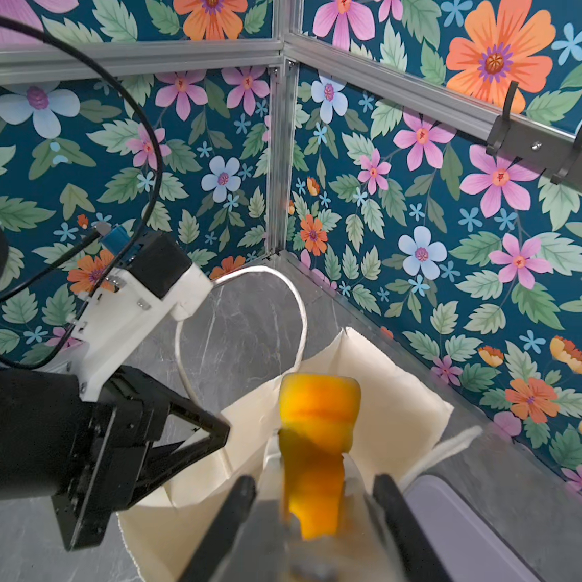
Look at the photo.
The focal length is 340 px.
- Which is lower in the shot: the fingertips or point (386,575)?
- Point (386,575)
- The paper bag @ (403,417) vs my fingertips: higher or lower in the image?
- Higher
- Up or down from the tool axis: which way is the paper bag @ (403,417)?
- Down
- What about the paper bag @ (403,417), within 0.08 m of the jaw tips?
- No
